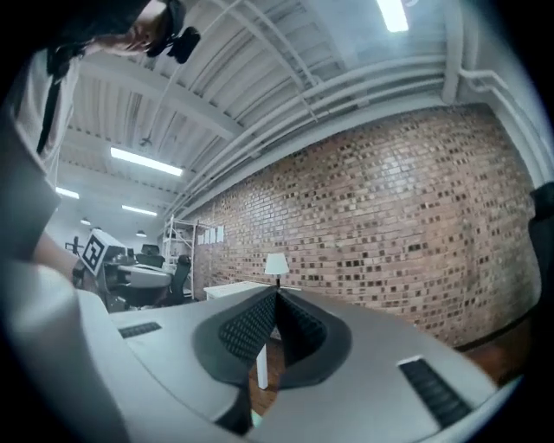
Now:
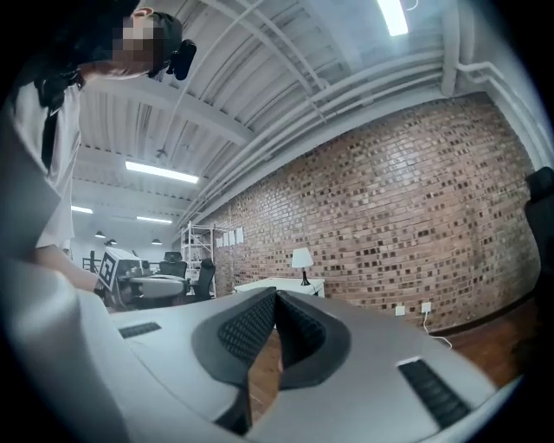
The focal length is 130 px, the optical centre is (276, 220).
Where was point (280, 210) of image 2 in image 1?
[263, 211]
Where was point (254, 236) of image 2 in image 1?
[233, 236]
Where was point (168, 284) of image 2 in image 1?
moved
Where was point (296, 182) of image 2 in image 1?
[281, 183]
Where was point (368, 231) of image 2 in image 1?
[352, 240]
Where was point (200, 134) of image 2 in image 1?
[188, 126]
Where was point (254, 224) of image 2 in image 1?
[236, 223]
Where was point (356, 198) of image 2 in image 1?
[342, 203]
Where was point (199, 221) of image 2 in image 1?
[185, 215]
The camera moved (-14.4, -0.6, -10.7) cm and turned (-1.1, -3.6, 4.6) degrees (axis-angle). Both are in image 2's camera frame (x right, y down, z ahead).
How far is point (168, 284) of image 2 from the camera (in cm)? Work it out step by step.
Same point in image 1: it moved, so can't triangulate
Depth ≈ 17.0 cm
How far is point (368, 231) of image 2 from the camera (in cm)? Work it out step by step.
Same point in image 1: (352, 240)
Lens distortion: too large to triangulate
Depth ≈ 106.2 cm
